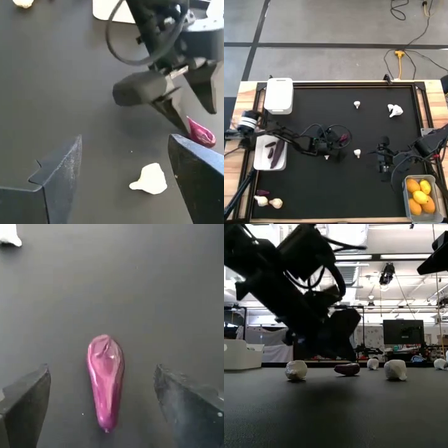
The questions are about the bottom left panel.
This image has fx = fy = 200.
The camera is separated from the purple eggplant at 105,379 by 11.5 cm.
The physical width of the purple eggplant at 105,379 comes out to 1.9 cm.
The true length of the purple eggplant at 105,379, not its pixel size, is 5.6 cm.
